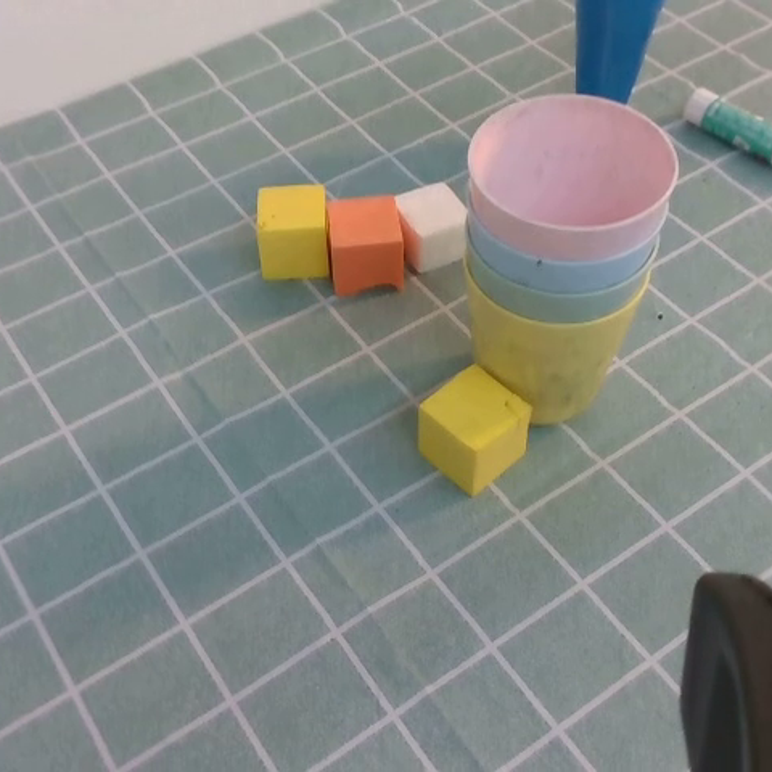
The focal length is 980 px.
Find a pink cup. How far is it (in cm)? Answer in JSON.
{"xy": [571, 169], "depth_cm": 40.7}
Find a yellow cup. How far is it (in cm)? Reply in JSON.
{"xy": [554, 365], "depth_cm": 41.5}
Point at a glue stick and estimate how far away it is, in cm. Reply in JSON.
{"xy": [753, 135], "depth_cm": 58.3}
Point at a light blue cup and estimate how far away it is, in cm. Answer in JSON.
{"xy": [542, 306], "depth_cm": 38.7}
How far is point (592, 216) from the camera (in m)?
0.41
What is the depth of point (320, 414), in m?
0.48
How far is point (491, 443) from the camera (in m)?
0.42
